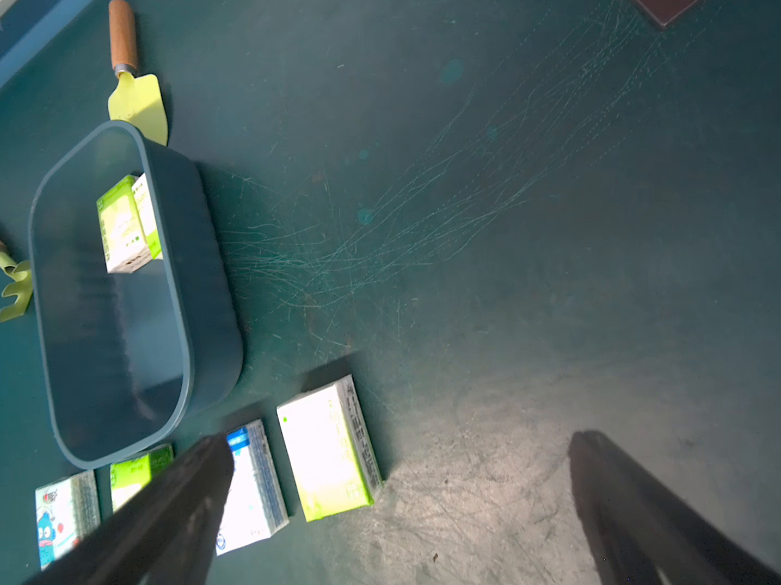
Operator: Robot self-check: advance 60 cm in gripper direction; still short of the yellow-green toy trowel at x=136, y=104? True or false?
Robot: false
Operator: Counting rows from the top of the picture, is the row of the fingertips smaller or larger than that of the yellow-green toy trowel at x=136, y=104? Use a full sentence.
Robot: The row number is larger for the fingertips.
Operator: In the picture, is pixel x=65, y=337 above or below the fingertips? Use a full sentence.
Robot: In the picture, pixel x=65, y=337 is above the fingertips.
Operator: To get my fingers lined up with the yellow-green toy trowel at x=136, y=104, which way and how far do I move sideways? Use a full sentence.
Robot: The lateral move that lines the hand up with the yellow-green toy trowel at x=136, y=104 is 27.0 cm left.
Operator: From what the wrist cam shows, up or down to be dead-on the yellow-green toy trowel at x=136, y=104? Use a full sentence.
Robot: In the camera picture, the jaws need to travel toward the yellow-green toy trowel at x=136, y=104 by going up.
